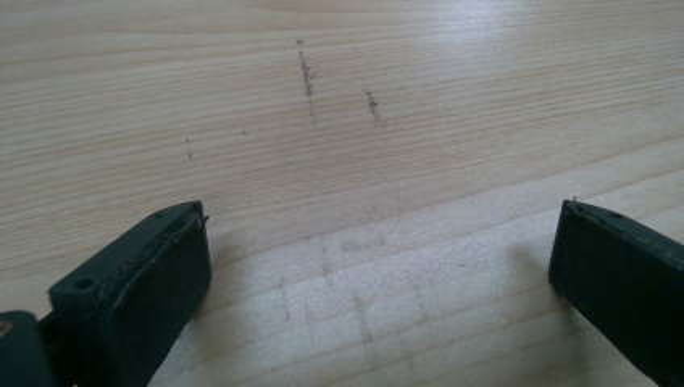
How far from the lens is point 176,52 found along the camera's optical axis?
13.8 centimetres

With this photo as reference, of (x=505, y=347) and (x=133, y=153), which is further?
(x=133, y=153)

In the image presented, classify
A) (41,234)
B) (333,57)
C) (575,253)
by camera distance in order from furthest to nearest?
(333,57) > (41,234) > (575,253)

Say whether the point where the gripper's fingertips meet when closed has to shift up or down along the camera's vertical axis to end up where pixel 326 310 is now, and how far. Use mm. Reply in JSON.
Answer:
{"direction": "down", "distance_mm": 24}

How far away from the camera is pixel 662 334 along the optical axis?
60 millimetres

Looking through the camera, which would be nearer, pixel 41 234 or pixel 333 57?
pixel 41 234

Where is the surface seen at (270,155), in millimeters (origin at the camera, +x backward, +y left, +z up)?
(-116, 24, 13)

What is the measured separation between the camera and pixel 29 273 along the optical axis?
3.90 inches

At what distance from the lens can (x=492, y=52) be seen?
0.446ft

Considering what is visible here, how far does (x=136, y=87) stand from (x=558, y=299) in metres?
0.156

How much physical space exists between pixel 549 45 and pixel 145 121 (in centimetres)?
15.5

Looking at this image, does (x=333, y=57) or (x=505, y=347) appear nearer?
(x=505, y=347)

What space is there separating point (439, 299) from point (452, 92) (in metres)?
0.074

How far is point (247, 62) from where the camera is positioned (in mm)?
135

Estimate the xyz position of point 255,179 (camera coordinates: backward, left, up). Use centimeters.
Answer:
(-11.2, 2.8, 0.4)

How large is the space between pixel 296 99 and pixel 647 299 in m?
0.110

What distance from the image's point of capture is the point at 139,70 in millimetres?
134

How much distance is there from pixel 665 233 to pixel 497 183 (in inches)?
1.93

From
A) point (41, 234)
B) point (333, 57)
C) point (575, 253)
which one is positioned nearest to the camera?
point (575, 253)

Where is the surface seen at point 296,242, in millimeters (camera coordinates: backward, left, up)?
(-102, 14, -14)

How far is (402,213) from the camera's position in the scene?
106 millimetres

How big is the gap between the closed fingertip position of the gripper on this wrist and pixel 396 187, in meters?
0.012

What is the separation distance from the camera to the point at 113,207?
0.354 ft

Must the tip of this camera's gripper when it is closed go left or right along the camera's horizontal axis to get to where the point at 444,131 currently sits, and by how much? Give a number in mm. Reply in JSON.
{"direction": "right", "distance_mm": 25}

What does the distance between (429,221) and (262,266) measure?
0.051 metres

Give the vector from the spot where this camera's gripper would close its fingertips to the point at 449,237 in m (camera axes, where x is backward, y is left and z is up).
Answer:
(0.011, -0.022, -0.005)

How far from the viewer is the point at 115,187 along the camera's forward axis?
0.111m
